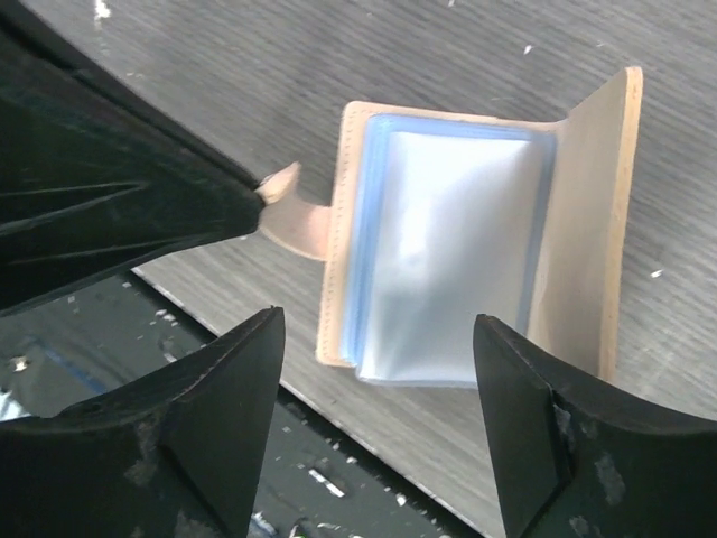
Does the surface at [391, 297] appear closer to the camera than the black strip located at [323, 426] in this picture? yes
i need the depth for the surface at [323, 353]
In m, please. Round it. 0.21 meters
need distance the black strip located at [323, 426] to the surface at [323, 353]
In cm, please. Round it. 4 centimeters
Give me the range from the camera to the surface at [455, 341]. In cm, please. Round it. 19 centimeters
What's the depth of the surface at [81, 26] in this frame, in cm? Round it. 24 centimeters
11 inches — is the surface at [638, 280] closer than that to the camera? yes
